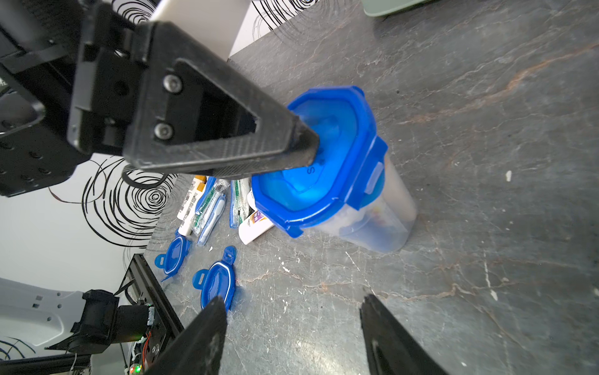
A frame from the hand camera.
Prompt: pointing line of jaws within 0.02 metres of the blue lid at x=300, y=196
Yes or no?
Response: No.

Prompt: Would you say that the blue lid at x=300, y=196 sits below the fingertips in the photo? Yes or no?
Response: No.

